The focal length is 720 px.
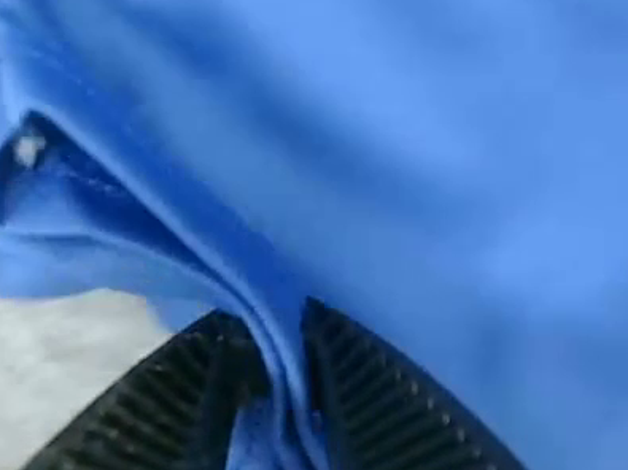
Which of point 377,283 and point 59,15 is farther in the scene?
point 377,283

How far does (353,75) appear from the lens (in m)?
0.138

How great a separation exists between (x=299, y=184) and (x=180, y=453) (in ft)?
0.224

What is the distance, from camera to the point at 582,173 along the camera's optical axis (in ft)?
0.477

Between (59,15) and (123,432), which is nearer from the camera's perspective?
(123,432)

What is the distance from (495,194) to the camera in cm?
14.8

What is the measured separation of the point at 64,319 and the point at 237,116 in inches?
2.89

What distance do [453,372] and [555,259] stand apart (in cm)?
3.5

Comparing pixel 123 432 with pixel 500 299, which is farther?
pixel 500 299

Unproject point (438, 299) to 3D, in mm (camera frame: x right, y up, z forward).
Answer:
(27, -14, 159)

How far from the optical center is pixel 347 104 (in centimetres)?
14.0

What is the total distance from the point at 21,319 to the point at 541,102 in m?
0.132

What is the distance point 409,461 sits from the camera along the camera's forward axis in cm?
9.4

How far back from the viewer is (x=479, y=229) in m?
0.151

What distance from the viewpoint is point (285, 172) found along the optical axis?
0.485 ft

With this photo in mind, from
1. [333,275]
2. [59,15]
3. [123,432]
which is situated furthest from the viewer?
[333,275]

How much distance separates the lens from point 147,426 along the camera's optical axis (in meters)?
0.099

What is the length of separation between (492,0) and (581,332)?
7.6cm

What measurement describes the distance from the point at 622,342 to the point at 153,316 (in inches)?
4.30

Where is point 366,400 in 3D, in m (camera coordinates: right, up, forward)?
(0.008, -0.024, 0.106)

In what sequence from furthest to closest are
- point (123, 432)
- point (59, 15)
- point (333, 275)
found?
point (333, 275)
point (59, 15)
point (123, 432)

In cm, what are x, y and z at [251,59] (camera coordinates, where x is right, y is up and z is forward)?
(-1.2, 3.4, 13.8)

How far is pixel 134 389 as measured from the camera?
0.347ft
